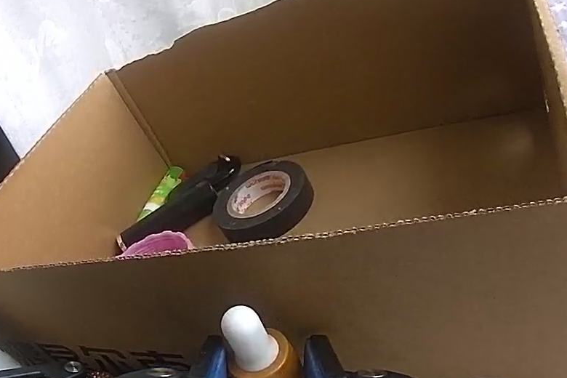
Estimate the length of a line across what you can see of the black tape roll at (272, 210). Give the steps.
Real size: about 6.1 cm
Opposite edges: (215, 222), (310, 184)
Apparent size = sqrt((310 - 215)^2 + (222 - 184)^2) = 102 px
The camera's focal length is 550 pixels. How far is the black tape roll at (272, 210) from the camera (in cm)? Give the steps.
Distance = focal length * real size / apparent size = 550 * 6.1 / 102 = 32.9 cm
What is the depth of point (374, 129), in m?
0.333
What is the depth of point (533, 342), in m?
0.131
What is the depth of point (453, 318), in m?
0.133
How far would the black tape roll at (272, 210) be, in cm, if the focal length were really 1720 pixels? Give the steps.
Distance = focal length * real size / apparent size = 1720 * 6.1 / 102 = 102.9 cm
